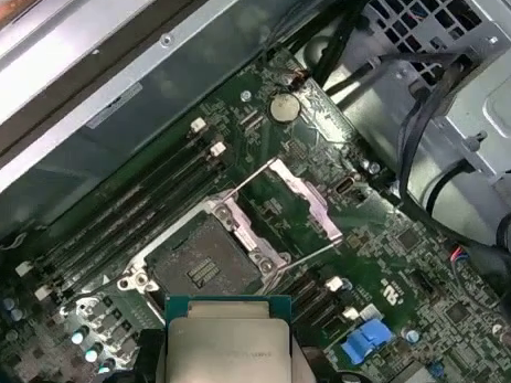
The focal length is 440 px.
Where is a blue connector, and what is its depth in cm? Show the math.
Position in the image: (373, 333)
Endpoints: (347, 354), (385, 325)
Size in pixels = sqrt((385 - 347)^2 + (354 - 325)^2) = 48 px
Real size: about 3.4 cm
Depth = focal length * real size / size in pixels = 440 * 3.4 / 48 = 31.2 cm
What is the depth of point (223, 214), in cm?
31.0
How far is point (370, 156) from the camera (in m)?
0.316
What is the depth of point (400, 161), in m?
0.273
